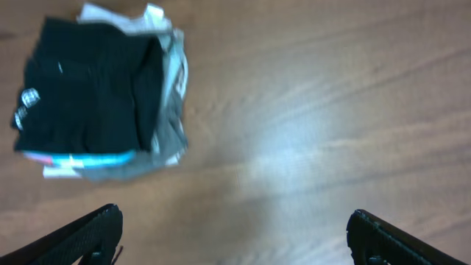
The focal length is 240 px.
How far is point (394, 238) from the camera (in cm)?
7.0
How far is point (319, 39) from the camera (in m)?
0.48
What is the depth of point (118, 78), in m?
0.35
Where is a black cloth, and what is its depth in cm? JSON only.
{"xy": [93, 71], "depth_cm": 36.0}
